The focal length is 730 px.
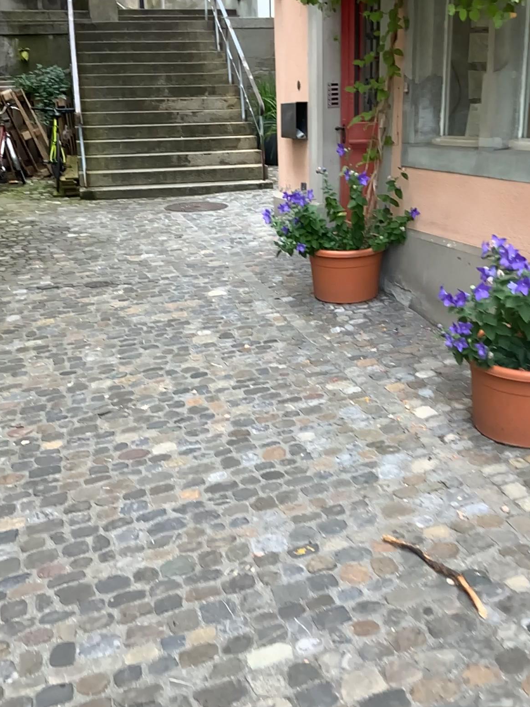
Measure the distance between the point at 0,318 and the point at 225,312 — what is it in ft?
4.66

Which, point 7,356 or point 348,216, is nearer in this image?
point 7,356

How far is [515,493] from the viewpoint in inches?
105

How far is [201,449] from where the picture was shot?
3054 mm

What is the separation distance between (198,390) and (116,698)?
1.84m

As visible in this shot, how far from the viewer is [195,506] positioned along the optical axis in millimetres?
2666

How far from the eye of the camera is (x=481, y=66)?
4.19 meters

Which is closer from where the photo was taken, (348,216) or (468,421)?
(468,421)

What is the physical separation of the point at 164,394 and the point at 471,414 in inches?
57.0

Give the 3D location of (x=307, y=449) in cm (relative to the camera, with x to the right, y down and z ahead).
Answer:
(18, 40, 302)

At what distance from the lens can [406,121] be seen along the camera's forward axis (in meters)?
4.71

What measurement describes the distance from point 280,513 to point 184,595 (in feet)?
1.68

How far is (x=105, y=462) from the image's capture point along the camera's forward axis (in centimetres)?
298

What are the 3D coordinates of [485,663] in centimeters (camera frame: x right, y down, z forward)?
(59, 83, 193)

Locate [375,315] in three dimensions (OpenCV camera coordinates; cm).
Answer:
(68, -23, 447)

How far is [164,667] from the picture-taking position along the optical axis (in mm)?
1970

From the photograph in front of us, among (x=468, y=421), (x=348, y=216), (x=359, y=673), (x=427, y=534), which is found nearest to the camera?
(x=359, y=673)

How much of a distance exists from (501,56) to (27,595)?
328 centimetres

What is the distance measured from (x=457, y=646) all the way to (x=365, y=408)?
147cm

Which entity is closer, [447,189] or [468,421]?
[468,421]

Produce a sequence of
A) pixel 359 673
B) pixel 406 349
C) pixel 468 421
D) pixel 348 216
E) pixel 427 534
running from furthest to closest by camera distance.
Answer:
pixel 348 216 > pixel 406 349 > pixel 468 421 > pixel 427 534 > pixel 359 673

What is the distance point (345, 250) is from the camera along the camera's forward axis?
4486 mm

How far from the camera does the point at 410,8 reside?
14.7ft
